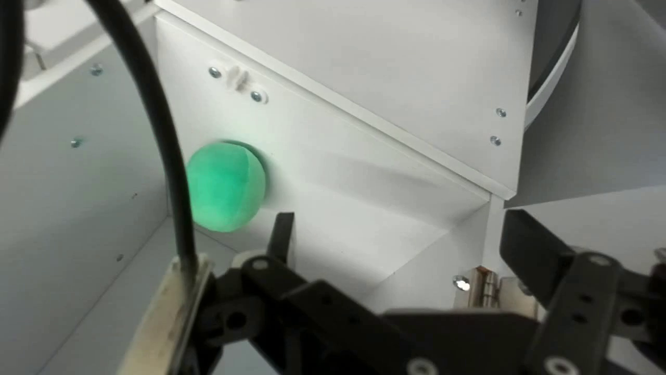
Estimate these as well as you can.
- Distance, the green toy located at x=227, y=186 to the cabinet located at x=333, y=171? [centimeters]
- 7.6 cm
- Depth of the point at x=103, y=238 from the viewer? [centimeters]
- 32.0 cm
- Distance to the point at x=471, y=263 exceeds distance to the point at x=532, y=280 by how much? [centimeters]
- 9.3 cm
